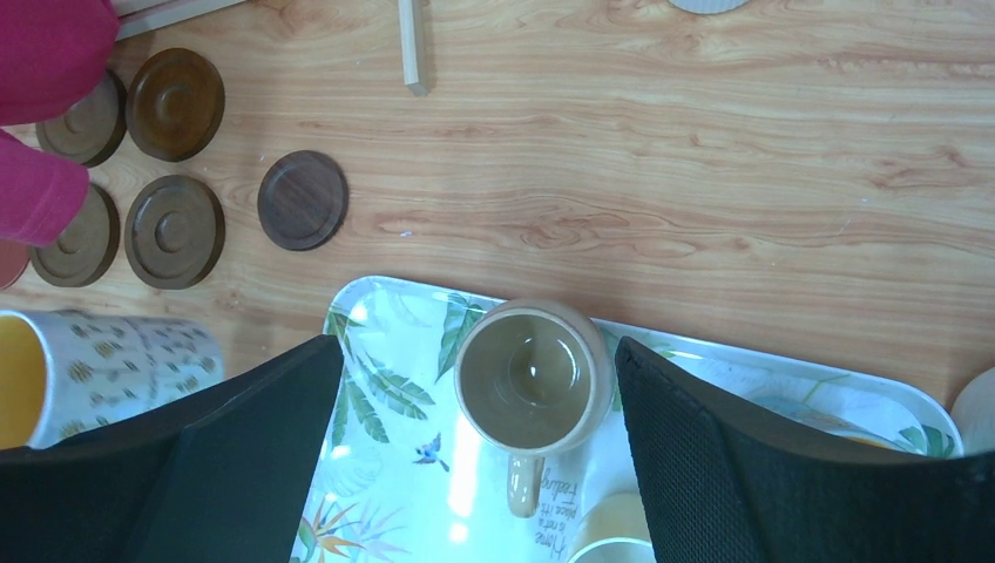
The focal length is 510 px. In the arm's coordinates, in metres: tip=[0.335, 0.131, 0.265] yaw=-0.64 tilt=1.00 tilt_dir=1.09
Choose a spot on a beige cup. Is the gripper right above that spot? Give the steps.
Beige cup: pixel (533, 363)
Spot straight below the gripper: (561, 340)
Error right in the image ≈ -0.022 m
Error up in the image ≈ -0.015 m
Image right, in the arm's axes = (cos(yaw), sin(yaw)) = (cos(-0.64), sin(-0.64)) = (0.802, -0.597)
Image up, in the arm's axes = (-sin(yaw), cos(yaw)) = (0.597, 0.802)
Move = error right × image right + error up × image up = -0.022 × (0.802, -0.597) + (-0.015) × (0.597, 0.802) = (-0.027, 0.001) m
New position = tip + move = (0.335, 0.131) + (-0.027, 0.001) = (0.308, 0.132) m
Length of the move = √((-0.027)² + 0.001²) = 0.027 m
Lined up (within 0.02 m)? 0.027 ≥ 0.02, so no
